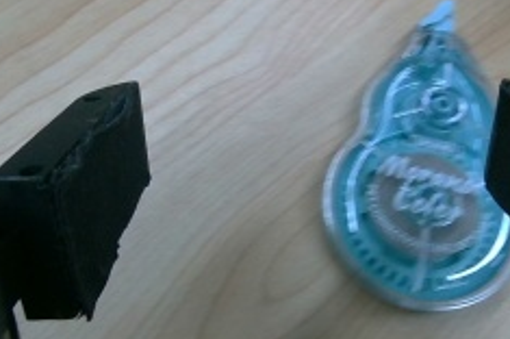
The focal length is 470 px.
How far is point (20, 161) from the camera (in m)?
0.067
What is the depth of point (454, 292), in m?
0.119
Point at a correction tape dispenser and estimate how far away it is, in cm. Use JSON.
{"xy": [419, 224], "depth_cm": 12.2}
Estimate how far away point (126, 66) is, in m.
0.154
